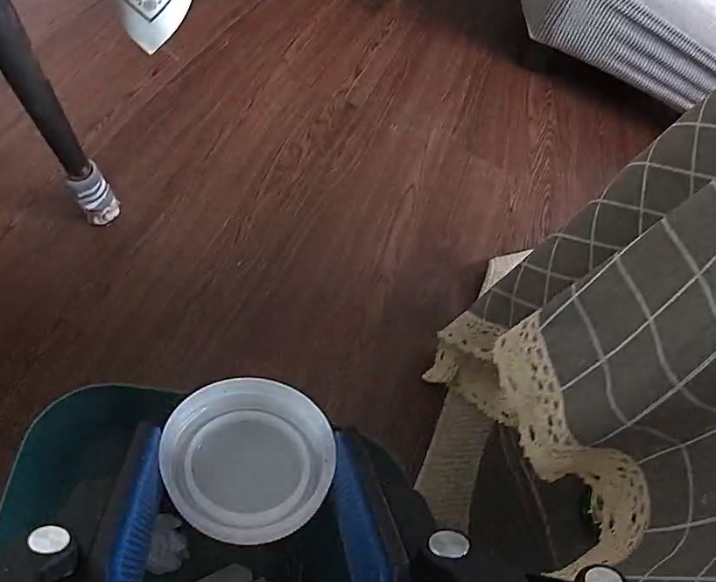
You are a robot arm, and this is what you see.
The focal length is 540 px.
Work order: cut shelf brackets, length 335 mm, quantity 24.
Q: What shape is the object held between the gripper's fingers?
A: Round, like a shallow dish
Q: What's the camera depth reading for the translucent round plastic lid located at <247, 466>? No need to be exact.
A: 0.12 metres.
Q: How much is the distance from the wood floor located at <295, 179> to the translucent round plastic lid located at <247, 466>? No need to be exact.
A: 0.67 metres.
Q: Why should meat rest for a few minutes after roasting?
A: Resting helps the meat hold on to its juices when it is sliced.
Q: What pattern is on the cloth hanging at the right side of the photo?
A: It has a grid of pale lines on a dark grey background.
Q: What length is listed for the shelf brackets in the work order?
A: 335 mm
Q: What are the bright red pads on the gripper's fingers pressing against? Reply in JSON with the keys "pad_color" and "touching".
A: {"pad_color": "blue, not red", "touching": "a whitish plastic lid or shallow dish"}
